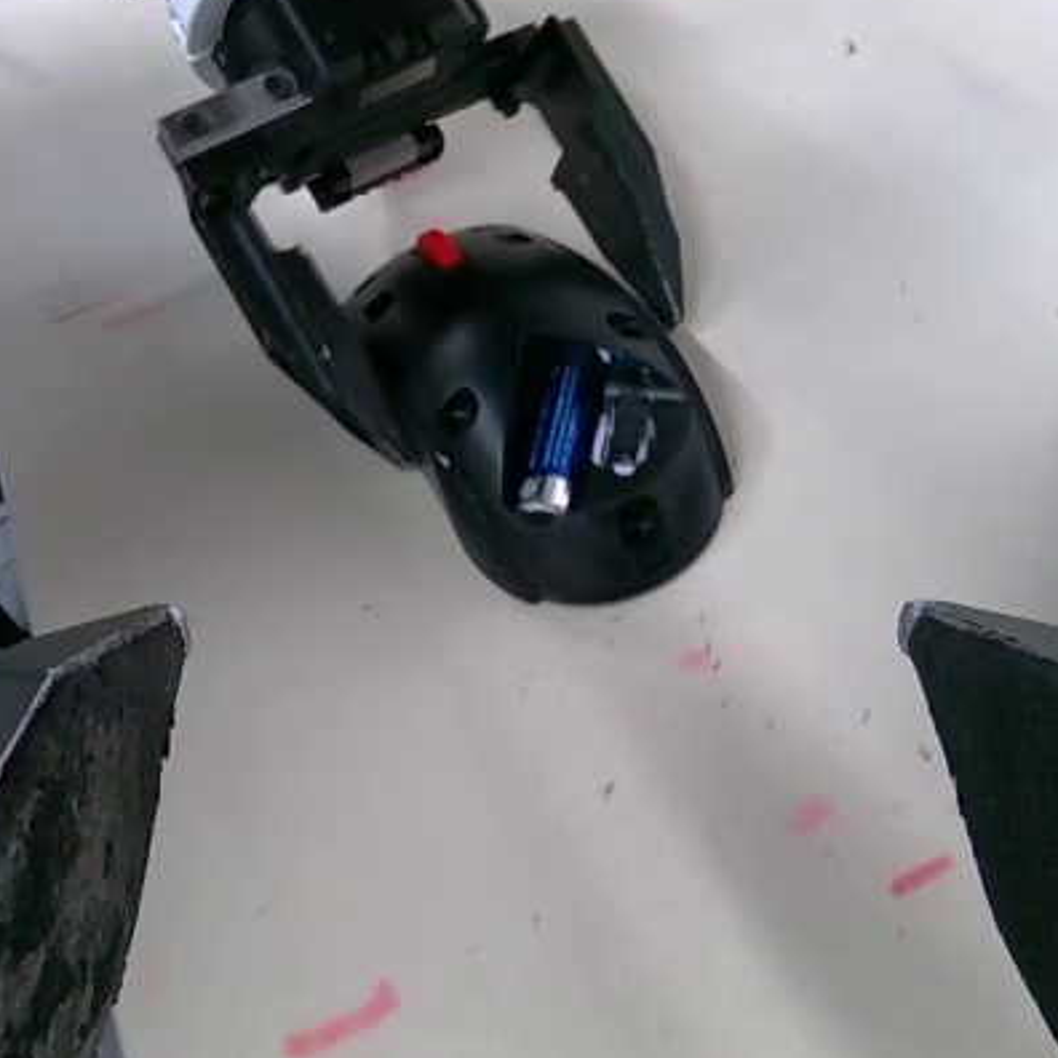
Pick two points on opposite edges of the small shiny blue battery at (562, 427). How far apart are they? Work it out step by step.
Physical span ≈ 3.6 cm
Opposite edges: (540, 513), (584, 348)
Span in pixels = √((584 - 540)² + (513 - 348)²) = 171 px
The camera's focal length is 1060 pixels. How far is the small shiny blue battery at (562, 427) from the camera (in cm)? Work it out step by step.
Distance = focal length × physical span / span in pixels = 1060 × 3.6 / 171 = 22.3 cm
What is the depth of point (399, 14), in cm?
21.8
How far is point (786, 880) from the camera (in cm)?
17.8
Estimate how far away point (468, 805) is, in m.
0.20
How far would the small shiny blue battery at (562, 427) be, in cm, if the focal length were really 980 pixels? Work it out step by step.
Distance = focal length × physical span / span in pixels = 980 × 3.6 / 171 = 20.6 cm
